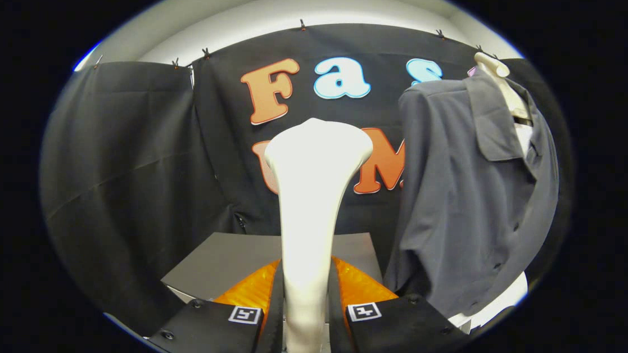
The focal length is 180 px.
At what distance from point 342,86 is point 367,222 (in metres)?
0.76

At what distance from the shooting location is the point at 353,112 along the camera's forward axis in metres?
0.78

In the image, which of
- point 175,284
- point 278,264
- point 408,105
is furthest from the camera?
point 175,284

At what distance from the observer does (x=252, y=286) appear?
87 millimetres

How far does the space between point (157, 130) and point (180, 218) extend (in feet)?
1.69

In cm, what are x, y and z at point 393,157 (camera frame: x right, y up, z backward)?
(34.3, 9.6, -74.2)

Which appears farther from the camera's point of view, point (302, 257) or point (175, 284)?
point (175, 284)

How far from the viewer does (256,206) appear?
1.06m

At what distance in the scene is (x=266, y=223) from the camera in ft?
3.56

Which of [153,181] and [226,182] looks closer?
[153,181]

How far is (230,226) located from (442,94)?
3.933 feet

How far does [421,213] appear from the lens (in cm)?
18.8

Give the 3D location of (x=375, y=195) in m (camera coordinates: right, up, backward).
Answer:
(0.285, -0.100, -0.816)

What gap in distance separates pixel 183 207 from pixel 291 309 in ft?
2.97

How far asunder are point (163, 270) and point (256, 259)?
58.1cm

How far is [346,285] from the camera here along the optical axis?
9.0 centimetres

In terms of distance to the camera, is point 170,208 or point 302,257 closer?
point 302,257

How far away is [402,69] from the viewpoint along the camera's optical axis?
2.173ft

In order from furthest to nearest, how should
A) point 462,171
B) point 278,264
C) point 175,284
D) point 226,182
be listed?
point 226,182, point 175,284, point 462,171, point 278,264

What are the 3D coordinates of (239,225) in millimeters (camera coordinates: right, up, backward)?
(-487, -366, -1092)

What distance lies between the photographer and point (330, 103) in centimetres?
78.5

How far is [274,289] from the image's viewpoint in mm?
86

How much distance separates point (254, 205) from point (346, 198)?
557 mm
